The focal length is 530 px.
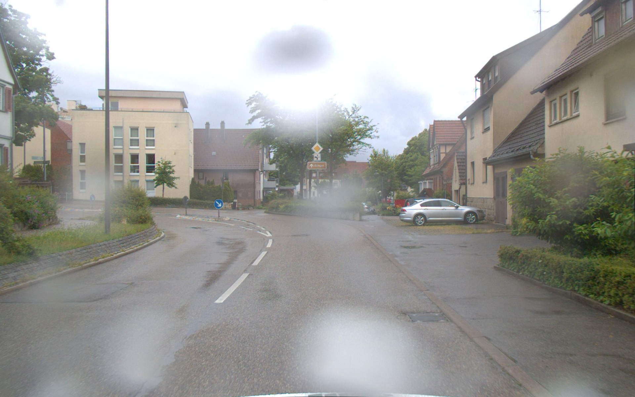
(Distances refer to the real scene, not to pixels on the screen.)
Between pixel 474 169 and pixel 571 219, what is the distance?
2730cm

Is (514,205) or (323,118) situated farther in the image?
(323,118)

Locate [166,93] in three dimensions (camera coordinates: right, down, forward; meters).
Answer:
(-17.33, -10.74, 59.13)

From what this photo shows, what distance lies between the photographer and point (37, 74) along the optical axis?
3084cm

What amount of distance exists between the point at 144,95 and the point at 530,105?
43.2m

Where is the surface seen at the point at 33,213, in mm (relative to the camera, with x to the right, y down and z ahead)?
(-10461, 623, 19314)

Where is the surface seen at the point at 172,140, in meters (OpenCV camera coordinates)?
(-16.51, -5.72, 58.68)

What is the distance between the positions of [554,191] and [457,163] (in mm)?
32319

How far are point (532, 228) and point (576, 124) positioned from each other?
30.9ft

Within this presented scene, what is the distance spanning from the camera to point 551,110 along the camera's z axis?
20275 mm

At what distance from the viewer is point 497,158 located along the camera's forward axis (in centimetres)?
2669

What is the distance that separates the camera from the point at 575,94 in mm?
18206

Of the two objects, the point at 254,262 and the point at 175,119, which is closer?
the point at 254,262

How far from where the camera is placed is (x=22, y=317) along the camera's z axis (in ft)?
22.9

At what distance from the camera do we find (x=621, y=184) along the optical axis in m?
7.28

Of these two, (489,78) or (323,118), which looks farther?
(323,118)

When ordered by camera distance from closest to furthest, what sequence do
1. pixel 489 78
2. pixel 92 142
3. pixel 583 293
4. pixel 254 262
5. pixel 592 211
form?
pixel 583 293
pixel 592 211
pixel 254 262
pixel 489 78
pixel 92 142

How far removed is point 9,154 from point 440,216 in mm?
21831

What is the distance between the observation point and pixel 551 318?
662cm

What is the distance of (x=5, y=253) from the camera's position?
10.5 metres

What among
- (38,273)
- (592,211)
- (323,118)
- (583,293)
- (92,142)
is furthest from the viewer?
(92,142)

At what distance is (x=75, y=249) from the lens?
12813 mm

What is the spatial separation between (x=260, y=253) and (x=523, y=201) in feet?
24.2
